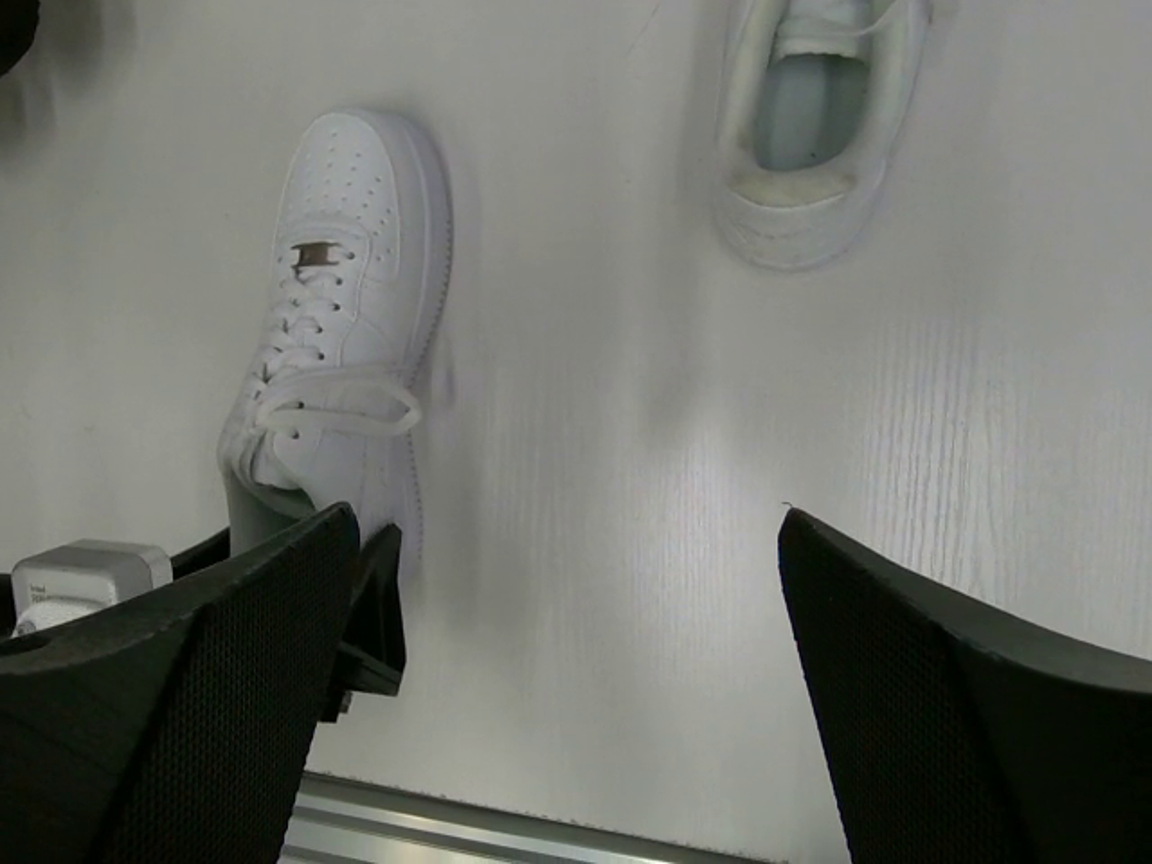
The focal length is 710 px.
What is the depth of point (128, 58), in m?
0.438
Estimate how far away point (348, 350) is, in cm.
35.2
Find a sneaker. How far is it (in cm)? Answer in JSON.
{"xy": [818, 71], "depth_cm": 31.1}
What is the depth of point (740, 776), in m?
0.384
